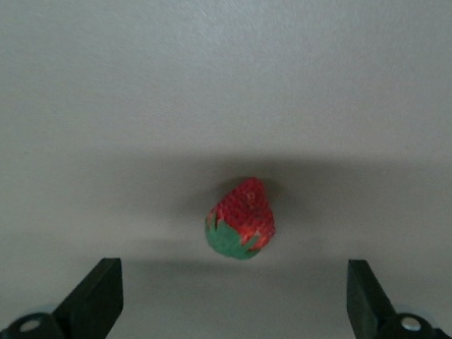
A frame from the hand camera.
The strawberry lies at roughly 16.5 cm from the camera.
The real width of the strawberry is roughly 3.2 cm.
